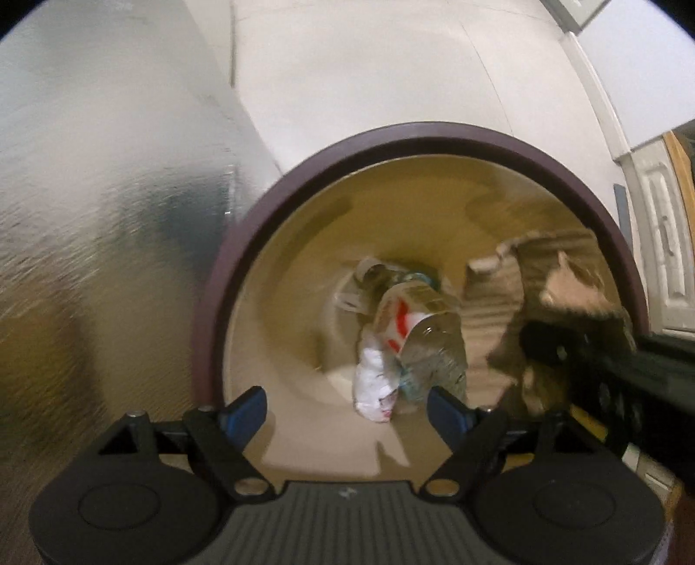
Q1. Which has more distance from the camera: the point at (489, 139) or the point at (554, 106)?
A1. the point at (554, 106)

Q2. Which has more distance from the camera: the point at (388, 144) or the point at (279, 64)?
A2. the point at (279, 64)

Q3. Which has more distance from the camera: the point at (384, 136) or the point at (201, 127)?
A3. the point at (201, 127)

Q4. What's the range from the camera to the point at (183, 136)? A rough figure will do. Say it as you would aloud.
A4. eighteen centimetres

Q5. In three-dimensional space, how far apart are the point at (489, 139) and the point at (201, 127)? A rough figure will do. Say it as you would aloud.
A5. twenty-one centimetres

